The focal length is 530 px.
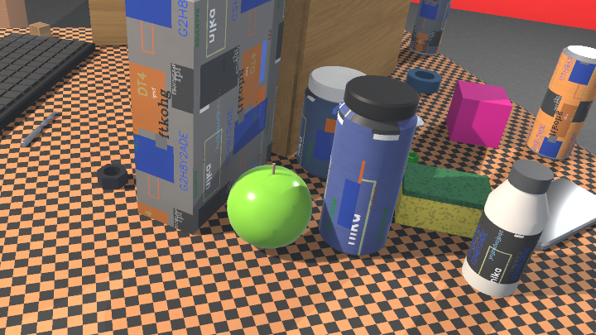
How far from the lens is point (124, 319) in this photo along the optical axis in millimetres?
382

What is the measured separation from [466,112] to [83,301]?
48.6 cm

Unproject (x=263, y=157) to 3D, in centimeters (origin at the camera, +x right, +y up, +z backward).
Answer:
(-3.7, 1.1, -57.2)

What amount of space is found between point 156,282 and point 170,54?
0.18m

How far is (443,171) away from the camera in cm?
53.2

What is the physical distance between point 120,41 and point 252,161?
41.3 centimetres

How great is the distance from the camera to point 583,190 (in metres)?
0.59

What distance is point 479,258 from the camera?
1.444 ft

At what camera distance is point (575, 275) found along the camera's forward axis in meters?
0.48

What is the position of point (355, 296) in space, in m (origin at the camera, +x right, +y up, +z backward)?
(0.047, -0.105, -0.429)

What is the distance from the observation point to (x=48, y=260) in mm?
423

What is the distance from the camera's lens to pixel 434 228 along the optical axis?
1.676 ft

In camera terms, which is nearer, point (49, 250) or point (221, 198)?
point (49, 250)

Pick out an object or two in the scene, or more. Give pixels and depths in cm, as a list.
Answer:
- sponge (441,199): 49.3 cm

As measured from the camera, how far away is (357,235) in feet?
1.48

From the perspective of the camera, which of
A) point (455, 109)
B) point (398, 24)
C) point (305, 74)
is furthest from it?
point (398, 24)

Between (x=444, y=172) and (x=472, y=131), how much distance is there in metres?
0.17

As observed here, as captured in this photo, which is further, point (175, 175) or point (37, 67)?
point (37, 67)
